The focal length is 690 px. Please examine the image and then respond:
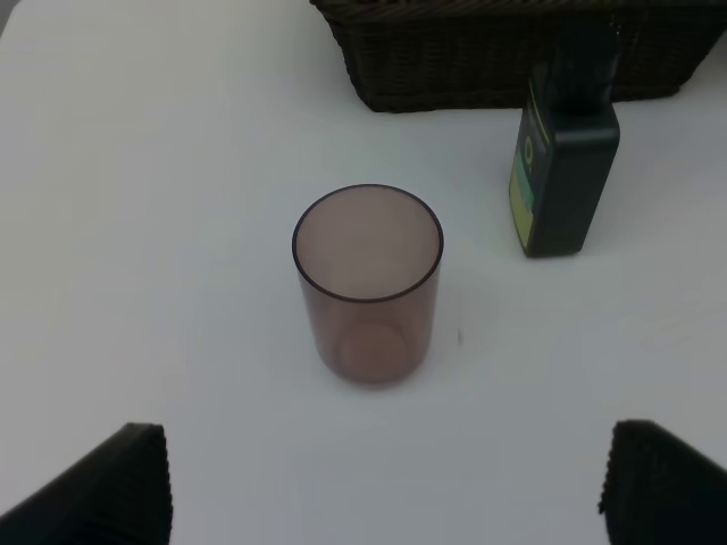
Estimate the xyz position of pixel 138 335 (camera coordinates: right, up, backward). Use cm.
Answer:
(-13.2, -3.3, -39.2)

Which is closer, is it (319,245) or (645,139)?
(319,245)

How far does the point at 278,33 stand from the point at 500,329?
31.5 cm

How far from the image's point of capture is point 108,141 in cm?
48.3

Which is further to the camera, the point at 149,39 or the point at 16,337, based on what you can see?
the point at 149,39

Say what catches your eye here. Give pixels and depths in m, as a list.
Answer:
- mauve cup (368, 284): 0.381 m
- bottle (565, 172): 0.355 m

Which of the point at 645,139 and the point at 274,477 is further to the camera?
the point at 645,139

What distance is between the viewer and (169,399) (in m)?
0.369

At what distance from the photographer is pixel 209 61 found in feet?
1.752

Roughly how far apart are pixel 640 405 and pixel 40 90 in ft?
1.513

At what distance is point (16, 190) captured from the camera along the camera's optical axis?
1.497ft

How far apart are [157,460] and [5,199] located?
401 millimetres

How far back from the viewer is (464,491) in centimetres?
33.7

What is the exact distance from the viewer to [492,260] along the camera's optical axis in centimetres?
42.2

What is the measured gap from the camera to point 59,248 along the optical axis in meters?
0.428

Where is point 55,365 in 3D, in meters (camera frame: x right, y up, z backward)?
(-0.173, -0.048, -0.381)

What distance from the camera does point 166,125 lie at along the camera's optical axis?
0.493m

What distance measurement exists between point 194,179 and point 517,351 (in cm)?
23.9
